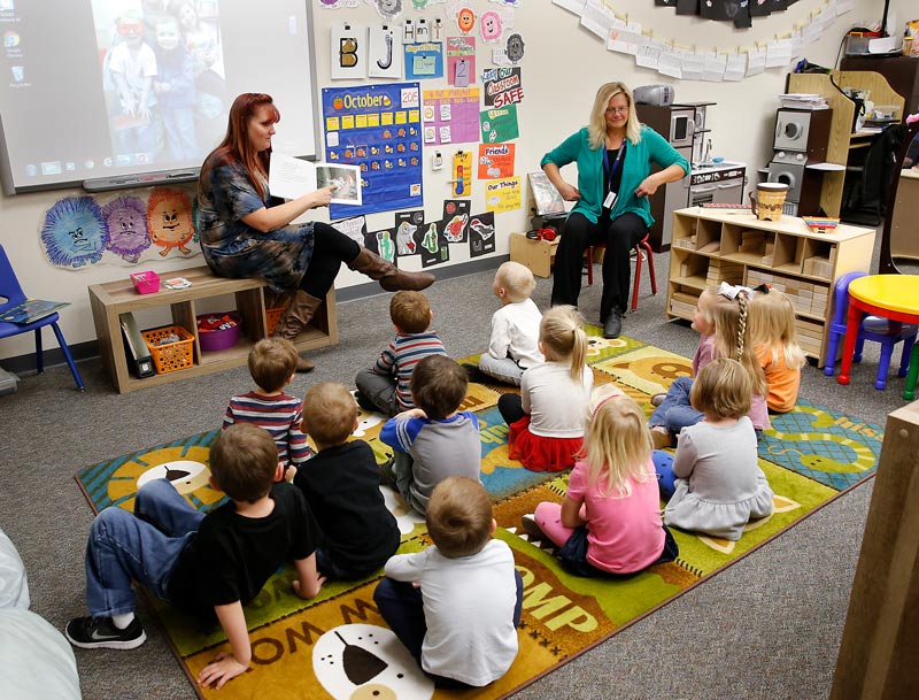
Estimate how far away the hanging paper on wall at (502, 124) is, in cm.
522.7
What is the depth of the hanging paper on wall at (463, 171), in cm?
513.3
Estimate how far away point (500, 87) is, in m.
5.160
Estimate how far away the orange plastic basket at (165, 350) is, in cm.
383.4
